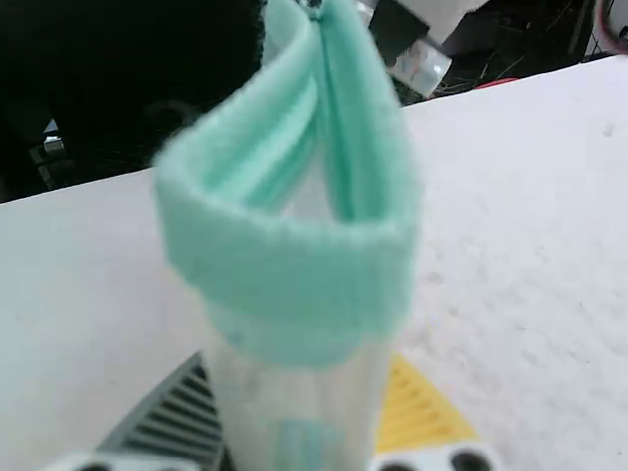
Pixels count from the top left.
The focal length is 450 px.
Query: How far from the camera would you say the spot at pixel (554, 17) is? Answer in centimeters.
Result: 166.5
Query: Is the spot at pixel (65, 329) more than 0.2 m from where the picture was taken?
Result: Yep.
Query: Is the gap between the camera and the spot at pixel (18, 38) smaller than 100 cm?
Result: Yep.
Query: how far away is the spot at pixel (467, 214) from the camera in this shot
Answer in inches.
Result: 15.1
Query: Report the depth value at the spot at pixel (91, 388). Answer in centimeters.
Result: 26.8
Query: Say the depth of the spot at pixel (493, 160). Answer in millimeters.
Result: 451
